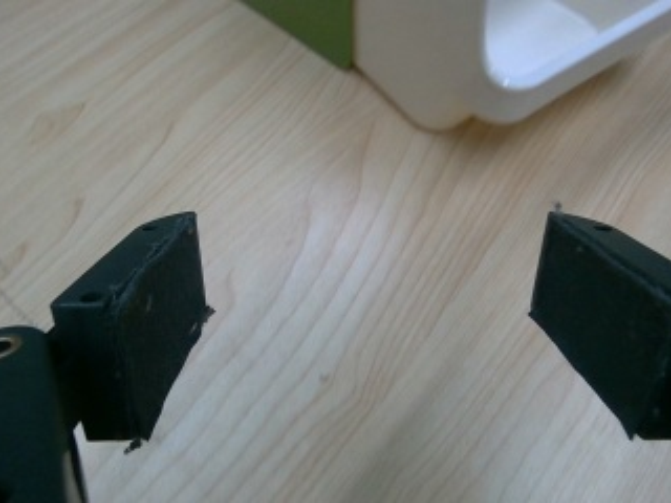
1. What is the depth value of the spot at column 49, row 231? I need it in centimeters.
Somewhere near 22.6 cm.
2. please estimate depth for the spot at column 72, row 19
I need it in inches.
About 12.7 in from the camera.
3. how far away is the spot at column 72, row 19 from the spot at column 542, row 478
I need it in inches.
That's roughly 15.4 in.
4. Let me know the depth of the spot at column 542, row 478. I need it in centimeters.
It's 15.1 cm away.
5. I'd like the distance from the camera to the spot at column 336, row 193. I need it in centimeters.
The depth is 22.1 cm.
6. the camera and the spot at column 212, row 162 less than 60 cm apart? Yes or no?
Yes.
